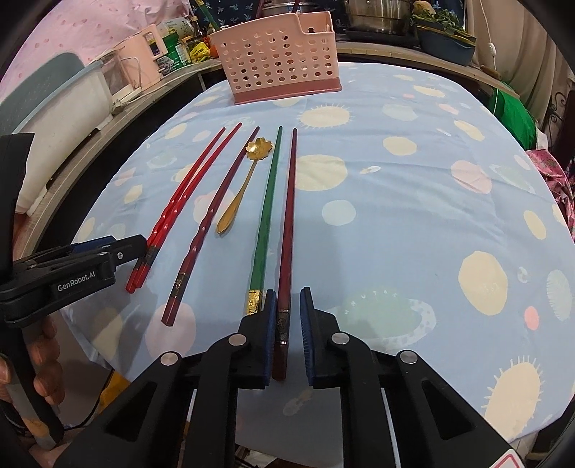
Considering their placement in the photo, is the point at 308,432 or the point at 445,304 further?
the point at 445,304

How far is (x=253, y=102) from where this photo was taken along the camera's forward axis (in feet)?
1.034

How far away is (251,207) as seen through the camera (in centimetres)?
17.8

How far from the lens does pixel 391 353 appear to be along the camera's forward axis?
0.101 m

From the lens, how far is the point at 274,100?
11.85 inches

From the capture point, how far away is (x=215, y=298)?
0.139m

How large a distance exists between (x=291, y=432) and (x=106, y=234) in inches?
11.04

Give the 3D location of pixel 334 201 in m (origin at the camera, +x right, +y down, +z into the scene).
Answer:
(0.035, -0.031, 0.165)

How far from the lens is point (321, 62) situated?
10.10 inches

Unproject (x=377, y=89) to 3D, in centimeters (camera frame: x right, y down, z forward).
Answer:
(14.5, -25.0, 28.1)

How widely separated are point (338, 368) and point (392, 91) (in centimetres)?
38.5

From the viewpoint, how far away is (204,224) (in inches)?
6.84

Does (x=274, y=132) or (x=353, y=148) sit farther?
(x=274, y=132)

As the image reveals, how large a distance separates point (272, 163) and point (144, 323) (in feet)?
0.586

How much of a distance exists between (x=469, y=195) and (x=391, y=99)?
19.8 cm

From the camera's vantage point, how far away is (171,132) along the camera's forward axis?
324mm

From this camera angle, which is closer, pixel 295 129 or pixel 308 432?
pixel 308 432

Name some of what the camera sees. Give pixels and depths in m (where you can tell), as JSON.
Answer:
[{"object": "green cloth", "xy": [510, 107]}, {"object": "maroon chopstick", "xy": [205, 226], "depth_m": 0.173}, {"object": "gold flower spoon", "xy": [242, 187], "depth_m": 0.194}, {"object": "green chopstick", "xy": [267, 205], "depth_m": 0.173}, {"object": "planter", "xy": [446, 39]}, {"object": "dark red chopstick", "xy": [289, 215], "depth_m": 0.163}]
